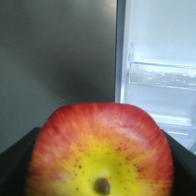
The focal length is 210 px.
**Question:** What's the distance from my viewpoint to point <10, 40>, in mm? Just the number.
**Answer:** 1840

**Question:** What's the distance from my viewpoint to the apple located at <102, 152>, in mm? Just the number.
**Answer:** 88

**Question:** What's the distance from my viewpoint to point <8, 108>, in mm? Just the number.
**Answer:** 1376

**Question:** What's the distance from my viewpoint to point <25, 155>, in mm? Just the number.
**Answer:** 87

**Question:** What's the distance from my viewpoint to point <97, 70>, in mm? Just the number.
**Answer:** 1548

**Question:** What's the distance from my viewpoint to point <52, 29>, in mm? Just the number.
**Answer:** 1914

